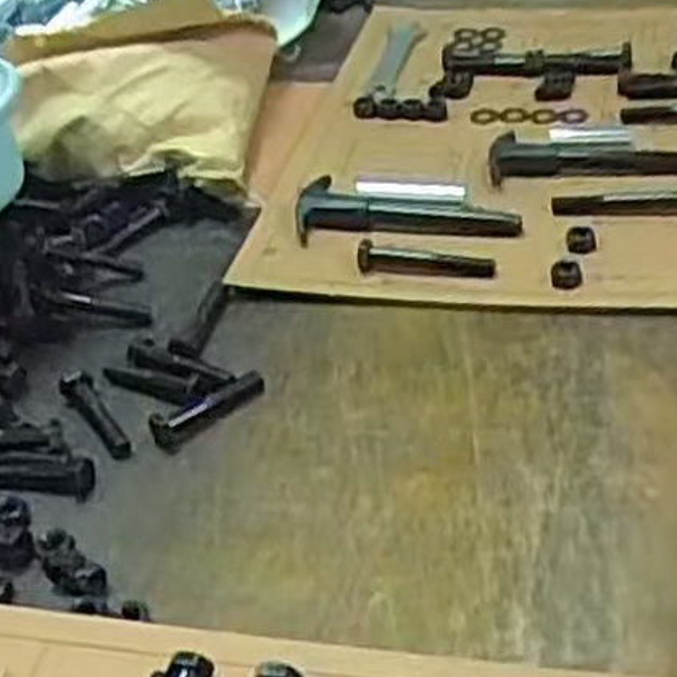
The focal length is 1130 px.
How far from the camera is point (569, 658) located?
416 millimetres

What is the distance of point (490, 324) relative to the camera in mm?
590

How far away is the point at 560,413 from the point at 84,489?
0.224 meters

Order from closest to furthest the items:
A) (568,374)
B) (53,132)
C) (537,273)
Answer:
(568,374) → (537,273) → (53,132)

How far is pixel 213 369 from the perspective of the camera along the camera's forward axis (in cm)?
58.1

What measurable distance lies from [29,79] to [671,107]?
40.6 centimetres

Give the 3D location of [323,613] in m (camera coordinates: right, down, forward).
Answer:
(-0.006, 0.110, 0.454)

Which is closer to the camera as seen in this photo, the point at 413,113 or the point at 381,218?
the point at 381,218

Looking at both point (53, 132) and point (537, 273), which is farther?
point (53, 132)

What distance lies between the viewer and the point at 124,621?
0.443m

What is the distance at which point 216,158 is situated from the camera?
72.1cm

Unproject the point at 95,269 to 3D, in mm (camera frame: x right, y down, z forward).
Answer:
(-139, -39, 663)

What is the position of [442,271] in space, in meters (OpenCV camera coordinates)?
(0.058, -0.037, 0.626)

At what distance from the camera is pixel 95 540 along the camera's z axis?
0.496 meters

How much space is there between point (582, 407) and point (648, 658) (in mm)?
148

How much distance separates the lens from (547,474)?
1.629ft

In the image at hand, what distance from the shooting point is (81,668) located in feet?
1.403

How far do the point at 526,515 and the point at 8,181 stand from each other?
0.317 metres

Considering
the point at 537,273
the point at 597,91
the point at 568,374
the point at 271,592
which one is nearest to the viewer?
the point at 271,592

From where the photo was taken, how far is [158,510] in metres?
0.513

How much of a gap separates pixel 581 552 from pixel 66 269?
1.122 ft

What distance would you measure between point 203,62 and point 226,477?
13.78 inches
